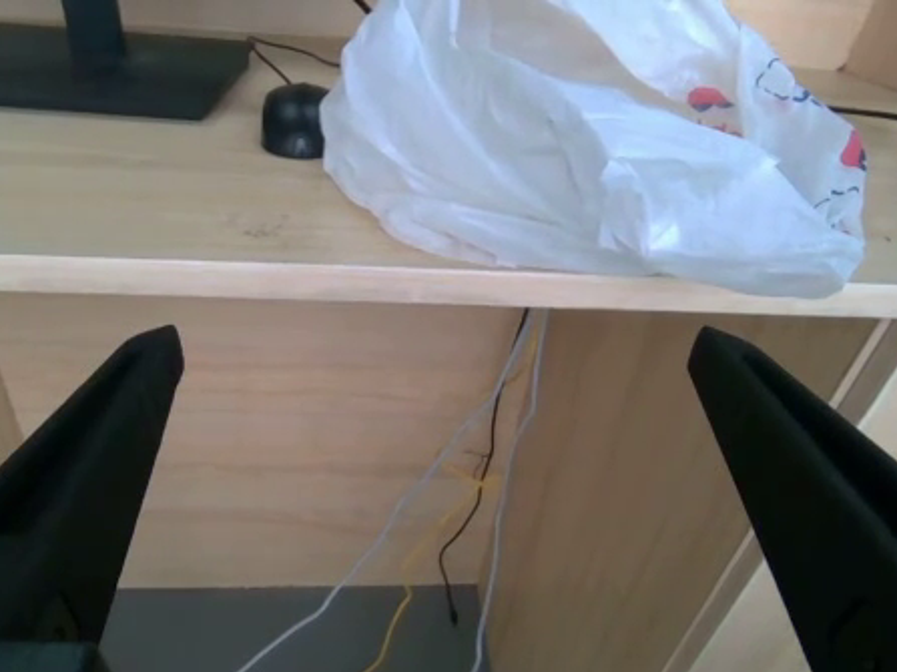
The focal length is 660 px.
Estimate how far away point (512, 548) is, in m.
0.925
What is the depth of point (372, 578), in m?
1.098
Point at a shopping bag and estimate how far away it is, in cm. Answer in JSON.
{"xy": [592, 139], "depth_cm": 22.0}
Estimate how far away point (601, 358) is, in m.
0.655
